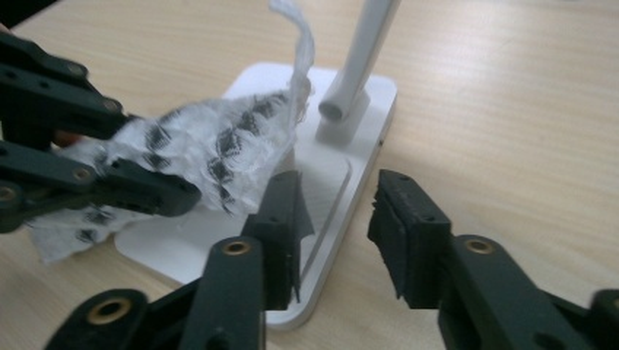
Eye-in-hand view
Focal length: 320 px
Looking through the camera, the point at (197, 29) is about 32 centimeters away.
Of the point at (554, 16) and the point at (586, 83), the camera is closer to the point at (586, 83).
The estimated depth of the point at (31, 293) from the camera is 18 centimeters.
